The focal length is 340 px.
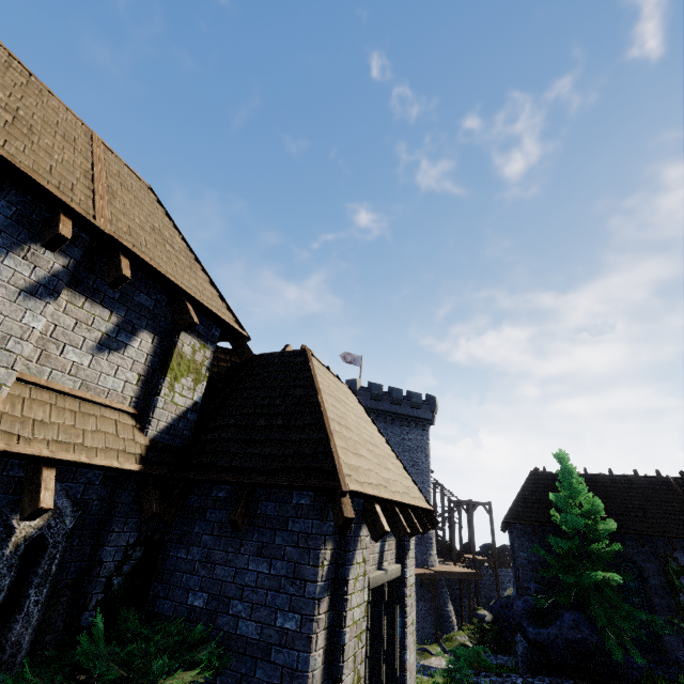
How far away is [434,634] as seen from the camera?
29906 millimetres

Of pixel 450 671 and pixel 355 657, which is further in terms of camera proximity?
pixel 450 671

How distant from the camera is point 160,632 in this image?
14.4 feet

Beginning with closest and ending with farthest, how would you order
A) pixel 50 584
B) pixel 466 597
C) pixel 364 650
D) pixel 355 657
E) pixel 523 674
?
pixel 50 584 → pixel 355 657 → pixel 364 650 → pixel 523 674 → pixel 466 597

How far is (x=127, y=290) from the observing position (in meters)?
5.72

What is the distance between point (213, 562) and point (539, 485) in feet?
76.2

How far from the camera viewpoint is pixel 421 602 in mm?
31000

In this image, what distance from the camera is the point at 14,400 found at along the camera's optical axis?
4078mm

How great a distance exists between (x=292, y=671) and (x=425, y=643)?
3414 cm

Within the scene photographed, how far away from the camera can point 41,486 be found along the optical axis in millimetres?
3857

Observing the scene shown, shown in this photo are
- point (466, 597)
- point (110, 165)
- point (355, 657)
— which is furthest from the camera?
point (466, 597)

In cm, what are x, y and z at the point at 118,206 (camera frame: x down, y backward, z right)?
(-232, -588, -385)

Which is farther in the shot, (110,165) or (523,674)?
(523,674)

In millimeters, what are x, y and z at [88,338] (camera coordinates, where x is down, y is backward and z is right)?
(-55, -5066, -3760)

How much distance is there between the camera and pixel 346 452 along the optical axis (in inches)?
226

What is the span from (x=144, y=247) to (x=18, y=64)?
381 centimetres

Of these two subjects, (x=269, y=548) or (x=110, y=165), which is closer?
(x=269, y=548)

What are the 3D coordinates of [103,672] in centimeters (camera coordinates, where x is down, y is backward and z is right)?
(334, -345, -241)

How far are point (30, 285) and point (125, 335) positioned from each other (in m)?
1.48

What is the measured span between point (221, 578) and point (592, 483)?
80.1 ft

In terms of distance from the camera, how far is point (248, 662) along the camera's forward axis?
4.53 m

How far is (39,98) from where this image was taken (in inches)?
226

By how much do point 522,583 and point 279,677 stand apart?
2132 cm
